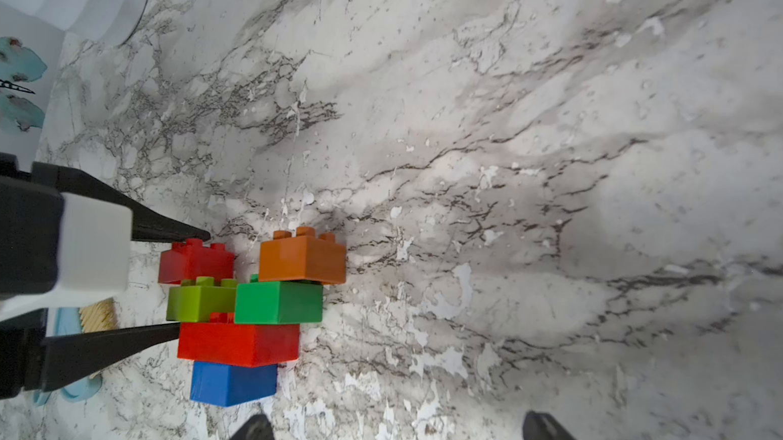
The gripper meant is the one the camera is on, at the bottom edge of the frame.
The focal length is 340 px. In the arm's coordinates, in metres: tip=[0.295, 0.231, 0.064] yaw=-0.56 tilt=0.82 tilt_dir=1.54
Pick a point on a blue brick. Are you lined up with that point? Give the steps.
Blue brick: at (224, 385)
Where the gripper would land if it went straight down: (457, 399)
Error right in the image ≈ -0.113 m
Error up in the image ≈ 0.000 m
Image right, in the arm's axes = (cos(yaw), sin(yaw)) = (cos(-0.56), sin(-0.56)) = (0.847, -0.531)
Image up, in the arm's axes = (-sin(yaw), cos(yaw)) = (0.531, 0.847)
Move = error right · image right + error up · image up = -0.113 · (0.847, -0.531) + 0.000 · (0.531, 0.847) = (-0.096, 0.060) m
Target = tip + move = (0.295, 0.231) + (-0.096, 0.060) = (0.199, 0.291) m
Distance to move = √((-0.096)² + 0.060²) = 0.113 m
Lined up (within 0.02 m)? 0.113 ≥ 0.02, so no
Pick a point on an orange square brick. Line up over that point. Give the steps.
Orange square brick: at (305, 257)
Where the gripper would land if it went straight down: (457, 399)
Error right in the image ≈ -0.059 m
Error up in the image ≈ 0.057 m
Image right, in the arm's axes = (cos(yaw), sin(yaw)) = (cos(-0.56), sin(-0.56)) = (0.847, -0.531)
Image up, in the arm's axes = (-sin(yaw), cos(yaw)) = (0.531, 0.847)
Move = error right · image right + error up · image up = -0.059 · (0.847, -0.531) + 0.057 · (0.531, 0.847) = (-0.020, 0.080) m
Target = tip + move = (0.295, 0.231) + (-0.020, 0.080) = (0.275, 0.311) m
Distance to move = √((-0.020)² + 0.080²) = 0.082 m
Lined up before moving (within 0.02 m)? 0.082 ≥ 0.02, so no
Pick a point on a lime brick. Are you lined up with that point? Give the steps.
Lime brick: at (198, 299)
Where the gripper would land if it went straight down: (457, 399)
Error right in the image ≈ -0.135 m
Error up in the image ≈ 0.040 m
Image right, in the arm's axes = (cos(yaw), sin(yaw)) = (cos(-0.56), sin(-0.56)) = (0.847, -0.531)
Image up, in the arm's axes = (-sin(yaw), cos(yaw)) = (0.531, 0.847)
Move = error right · image right + error up · image up = -0.135 · (0.847, -0.531) + 0.040 · (0.531, 0.847) = (-0.093, 0.106) m
Target = tip + move = (0.295, 0.231) + (-0.093, 0.106) = (0.202, 0.337) m
Distance to move = √((-0.093)² + 0.106²) = 0.141 m
Lined up (within 0.02 m)? 0.141 ≥ 0.02, so no
